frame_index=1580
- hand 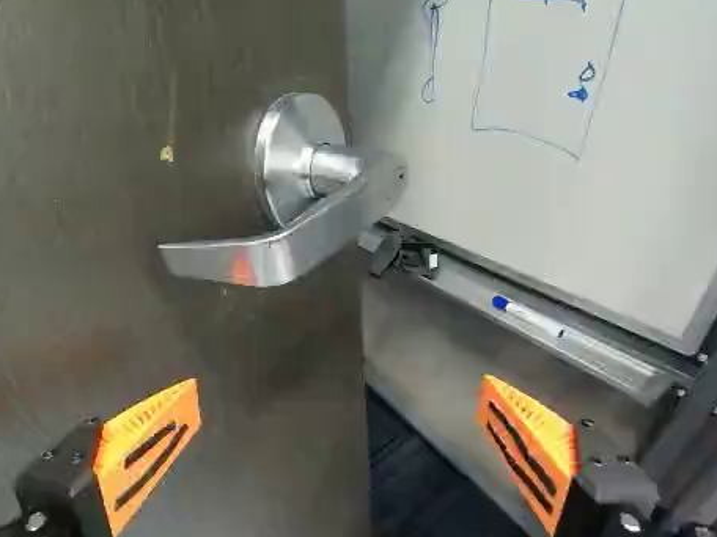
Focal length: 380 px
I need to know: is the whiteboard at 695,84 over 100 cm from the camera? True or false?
false
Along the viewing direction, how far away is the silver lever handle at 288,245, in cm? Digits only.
17.2
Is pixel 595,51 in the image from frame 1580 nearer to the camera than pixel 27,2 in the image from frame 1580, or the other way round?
pixel 27,2 in the image from frame 1580
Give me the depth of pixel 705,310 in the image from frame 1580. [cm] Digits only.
47.8
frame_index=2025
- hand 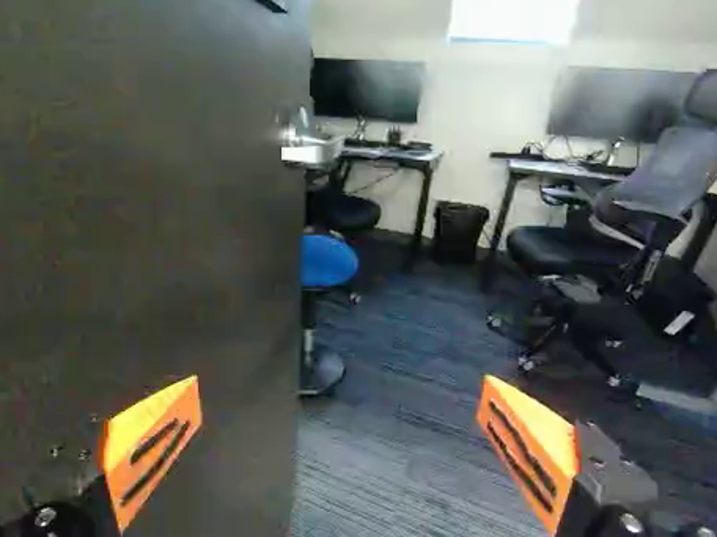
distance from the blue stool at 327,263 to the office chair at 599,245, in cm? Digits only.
124.3
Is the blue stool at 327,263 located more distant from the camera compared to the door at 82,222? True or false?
true
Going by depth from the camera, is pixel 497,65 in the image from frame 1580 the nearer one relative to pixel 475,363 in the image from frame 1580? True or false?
true
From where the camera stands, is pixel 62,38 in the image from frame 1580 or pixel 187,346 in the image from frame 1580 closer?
pixel 62,38 in the image from frame 1580
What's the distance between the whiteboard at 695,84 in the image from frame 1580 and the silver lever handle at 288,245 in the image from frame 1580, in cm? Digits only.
49.0
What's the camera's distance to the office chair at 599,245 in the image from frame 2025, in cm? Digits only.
171.1
